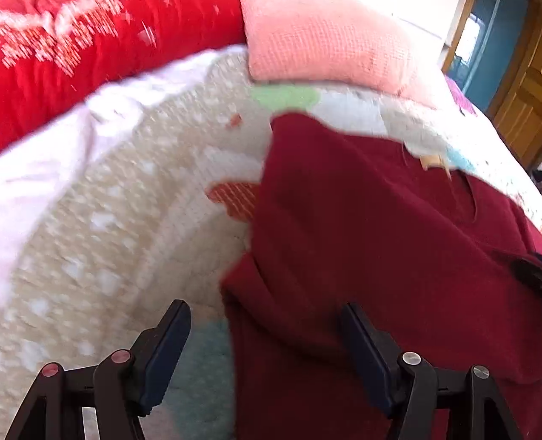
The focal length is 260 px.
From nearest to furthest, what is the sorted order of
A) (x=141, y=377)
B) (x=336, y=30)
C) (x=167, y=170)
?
1. (x=141, y=377)
2. (x=167, y=170)
3. (x=336, y=30)

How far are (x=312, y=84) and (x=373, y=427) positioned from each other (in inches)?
14.89

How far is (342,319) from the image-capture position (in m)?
0.107

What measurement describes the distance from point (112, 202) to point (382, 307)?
18.1 cm

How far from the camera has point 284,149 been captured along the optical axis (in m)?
0.171

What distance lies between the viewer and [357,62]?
0.328m

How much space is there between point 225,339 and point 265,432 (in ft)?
0.166

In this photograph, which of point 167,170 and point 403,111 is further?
point 403,111

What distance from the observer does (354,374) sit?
10.1 cm

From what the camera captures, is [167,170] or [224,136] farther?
[224,136]

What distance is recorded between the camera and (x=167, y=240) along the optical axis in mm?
150

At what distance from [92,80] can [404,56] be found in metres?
0.465

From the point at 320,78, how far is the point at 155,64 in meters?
0.258

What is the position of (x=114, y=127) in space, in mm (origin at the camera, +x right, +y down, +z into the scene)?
(-161, -101, 227)

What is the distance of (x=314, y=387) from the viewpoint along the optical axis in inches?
3.85

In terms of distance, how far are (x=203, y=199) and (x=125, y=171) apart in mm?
71

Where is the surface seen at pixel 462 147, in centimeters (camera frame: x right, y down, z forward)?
(30.9, -12.5, 33.2)

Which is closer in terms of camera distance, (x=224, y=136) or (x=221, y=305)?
(x=221, y=305)

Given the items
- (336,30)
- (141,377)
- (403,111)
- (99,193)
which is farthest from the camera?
(403,111)

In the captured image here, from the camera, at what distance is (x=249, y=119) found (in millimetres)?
262

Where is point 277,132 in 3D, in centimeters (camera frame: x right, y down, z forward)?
(0.5, -6.2, 18.0)

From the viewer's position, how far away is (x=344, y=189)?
0.517 ft

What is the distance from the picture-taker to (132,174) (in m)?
0.180
